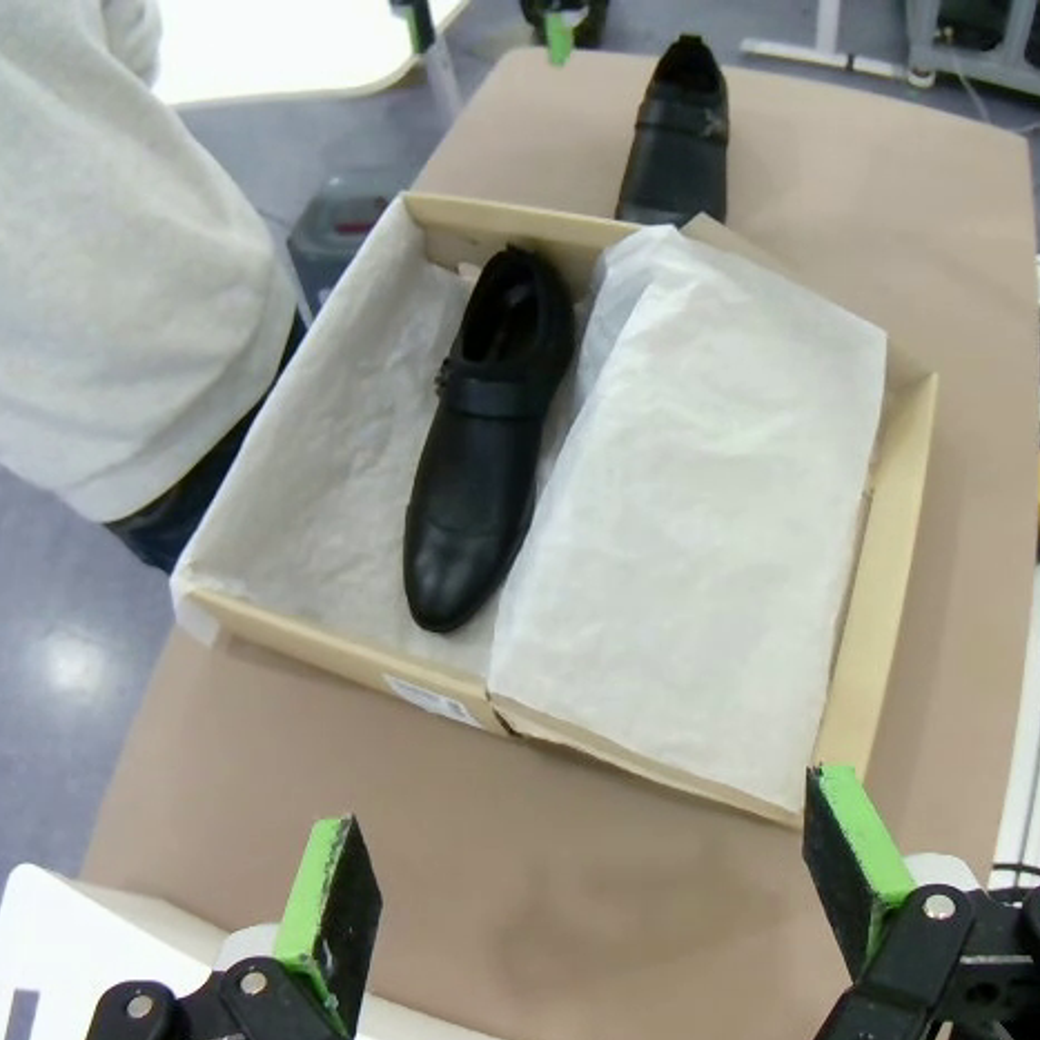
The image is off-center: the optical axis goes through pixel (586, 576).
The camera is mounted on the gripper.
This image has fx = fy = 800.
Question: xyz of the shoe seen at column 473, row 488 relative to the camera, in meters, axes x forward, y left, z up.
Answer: [0.487, 0.069, 0.053]

